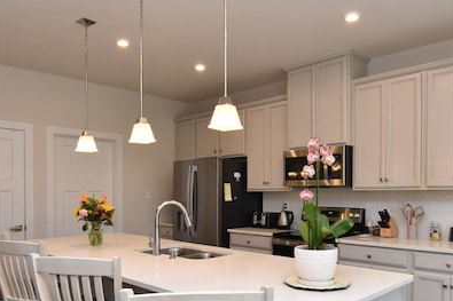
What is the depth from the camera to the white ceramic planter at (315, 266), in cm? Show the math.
Edges: (294, 263), (337, 263)
Actual size across the view ≈ 18.3 cm
Size in the image = 337 − 294 = 43 px
Focal length ≈ 400 px
Distance from the camera = focal length × actual size / size in the image = 400 × 18.3 / 43 = 170.2 cm
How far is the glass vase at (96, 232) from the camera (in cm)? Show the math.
Edges: (95, 222), (95, 246)
Actual size across the view ≈ 19.2 cm
Size in the image = 246 − 222 = 24 px
Distance from the camera = focal length × actual size / size in the image = 400 × 19.2 / 24 = 320.0 cm
